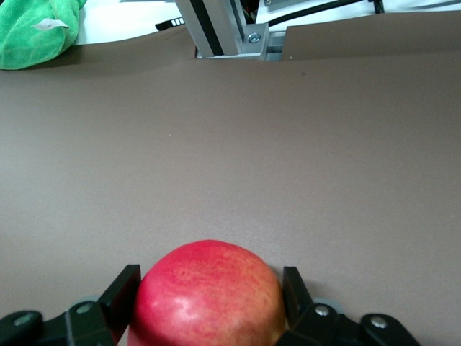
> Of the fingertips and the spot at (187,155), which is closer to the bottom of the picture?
the fingertips
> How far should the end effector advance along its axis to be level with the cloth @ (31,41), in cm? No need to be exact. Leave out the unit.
26
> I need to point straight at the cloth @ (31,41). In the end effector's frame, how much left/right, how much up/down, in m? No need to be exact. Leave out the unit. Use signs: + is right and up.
[-0.27, 0.22]
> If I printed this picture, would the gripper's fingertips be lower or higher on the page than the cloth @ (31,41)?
lower
